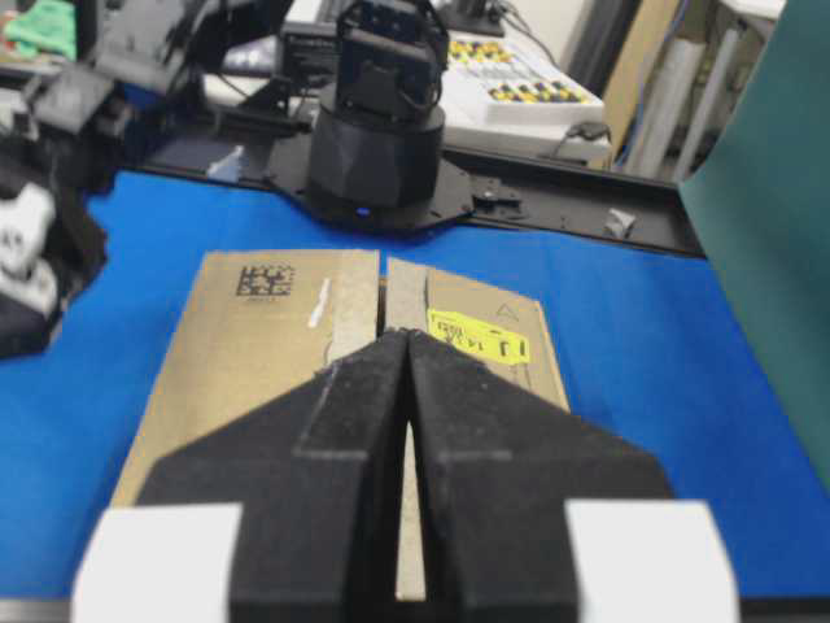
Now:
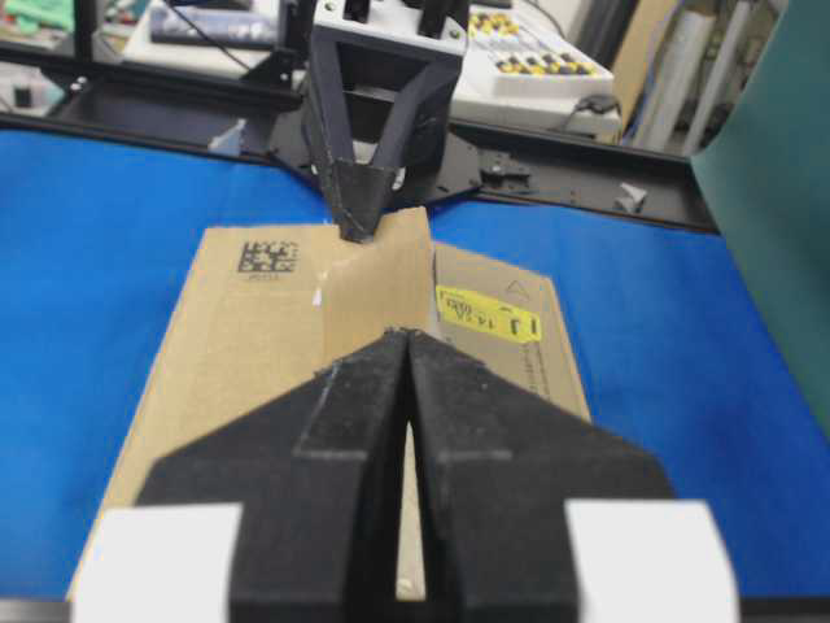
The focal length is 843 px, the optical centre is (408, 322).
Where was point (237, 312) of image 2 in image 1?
[236, 334]
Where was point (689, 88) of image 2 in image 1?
[680, 115]
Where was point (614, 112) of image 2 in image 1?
[603, 138]
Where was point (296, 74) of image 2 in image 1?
[292, 101]
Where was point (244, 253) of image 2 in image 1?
[242, 277]
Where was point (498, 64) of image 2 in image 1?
[491, 91]
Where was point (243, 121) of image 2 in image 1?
[240, 147]
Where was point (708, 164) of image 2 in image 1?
[697, 189]
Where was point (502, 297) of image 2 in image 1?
[492, 320]
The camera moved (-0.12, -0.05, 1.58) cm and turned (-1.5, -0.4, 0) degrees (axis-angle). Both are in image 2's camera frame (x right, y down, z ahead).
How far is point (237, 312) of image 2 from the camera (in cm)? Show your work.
In image 1: (236, 334)
Lens distortion: small
Without the rotation = (236, 334) rotated by (1.5, 0.4, 0) degrees = (242, 312)
Parallax in x = 242 - 237 = 5 px, too small to triangulate
Depth by eye ~ 41.8 cm
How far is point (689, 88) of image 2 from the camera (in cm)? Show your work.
In image 1: (680, 115)
Lens distortion: small
Without the rotation = (680, 115) rotated by (1.5, 0.4, 0) degrees = (688, 91)
Parallax in y = 91 - 88 = 3 px, too small to triangulate
Depth by eye ~ 284.1 cm
